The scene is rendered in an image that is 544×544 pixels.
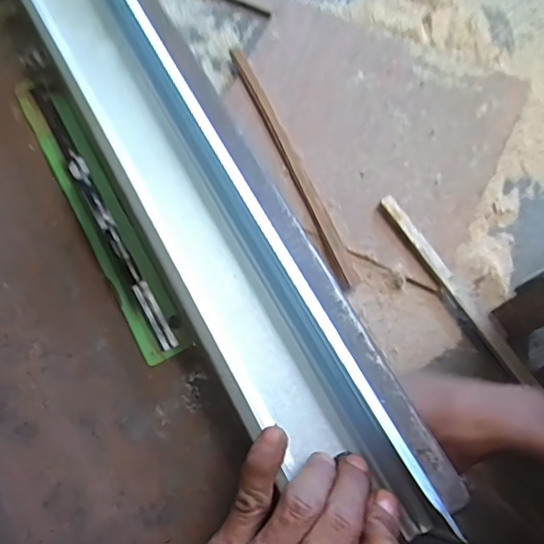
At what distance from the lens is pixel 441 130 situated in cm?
65.5

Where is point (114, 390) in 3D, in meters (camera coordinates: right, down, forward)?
(-0.098, 0.074, 0.310)

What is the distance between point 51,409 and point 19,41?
0.903 feet

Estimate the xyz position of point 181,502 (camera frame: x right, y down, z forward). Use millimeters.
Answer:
(-53, 135, 294)

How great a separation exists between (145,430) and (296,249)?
0.150m

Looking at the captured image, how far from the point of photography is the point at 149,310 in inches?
12.93

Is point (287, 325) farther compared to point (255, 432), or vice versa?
point (287, 325)

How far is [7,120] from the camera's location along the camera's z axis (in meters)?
0.360

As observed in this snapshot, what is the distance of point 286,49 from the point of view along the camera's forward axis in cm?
67.5

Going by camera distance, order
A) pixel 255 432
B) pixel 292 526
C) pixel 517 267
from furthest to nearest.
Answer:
pixel 517 267
pixel 255 432
pixel 292 526

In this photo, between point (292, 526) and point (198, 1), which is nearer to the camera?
point (292, 526)

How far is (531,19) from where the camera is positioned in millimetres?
730

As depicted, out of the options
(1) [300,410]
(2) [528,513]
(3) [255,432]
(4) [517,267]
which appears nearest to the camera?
(3) [255,432]

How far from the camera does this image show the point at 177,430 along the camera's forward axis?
306 millimetres

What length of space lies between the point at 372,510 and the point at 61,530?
175 mm

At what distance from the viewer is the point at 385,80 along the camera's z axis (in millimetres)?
674

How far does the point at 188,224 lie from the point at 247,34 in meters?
0.438

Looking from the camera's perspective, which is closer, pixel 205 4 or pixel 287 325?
pixel 287 325

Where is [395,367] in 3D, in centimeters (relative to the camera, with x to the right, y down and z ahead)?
(12.9, 10.4, 58.4)

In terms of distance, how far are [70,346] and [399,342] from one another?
37.6 centimetres

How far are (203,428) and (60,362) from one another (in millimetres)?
100

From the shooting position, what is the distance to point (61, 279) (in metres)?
0.331

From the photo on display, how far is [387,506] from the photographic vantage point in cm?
28.1
